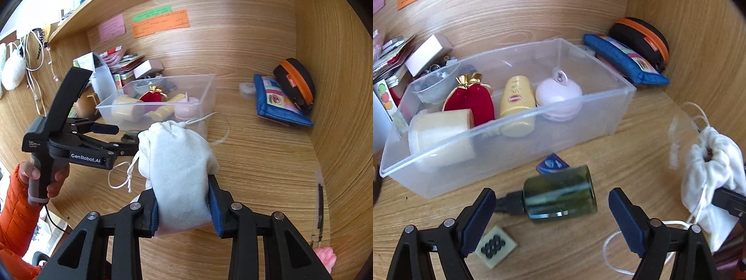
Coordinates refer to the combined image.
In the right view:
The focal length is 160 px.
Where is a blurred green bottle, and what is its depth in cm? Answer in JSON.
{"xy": [560, 193], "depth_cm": 11.7}
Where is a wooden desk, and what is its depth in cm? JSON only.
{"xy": [630, 148], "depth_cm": 19.3}
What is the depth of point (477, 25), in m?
0.21
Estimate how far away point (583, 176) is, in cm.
12.2
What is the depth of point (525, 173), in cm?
16.7
